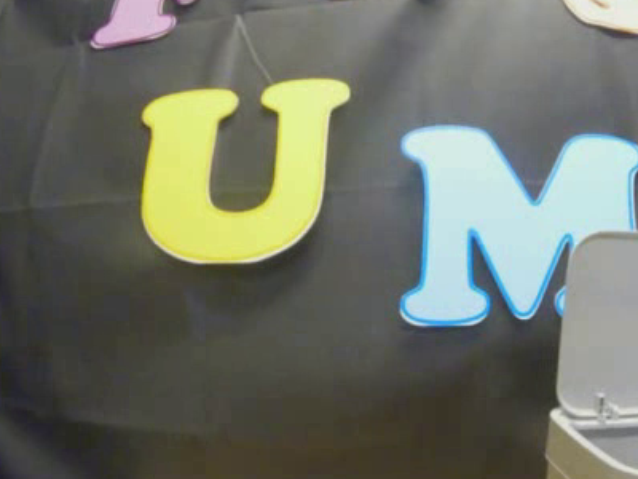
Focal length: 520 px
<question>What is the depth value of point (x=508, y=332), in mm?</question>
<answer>Somewhere near 704 millimetres.</answer>
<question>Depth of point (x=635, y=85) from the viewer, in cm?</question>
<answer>Estimated at 73.3 centimetres.</answer>
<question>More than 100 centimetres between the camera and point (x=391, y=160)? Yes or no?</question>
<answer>no</answer>
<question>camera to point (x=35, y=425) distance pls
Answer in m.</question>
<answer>I'd say 0.810 metres.</answer>
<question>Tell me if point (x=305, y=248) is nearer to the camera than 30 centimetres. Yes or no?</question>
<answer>no</answer>
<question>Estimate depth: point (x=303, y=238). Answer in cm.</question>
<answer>Point (x=303, y=238) sits about 78.1 centimetres away.</answer>
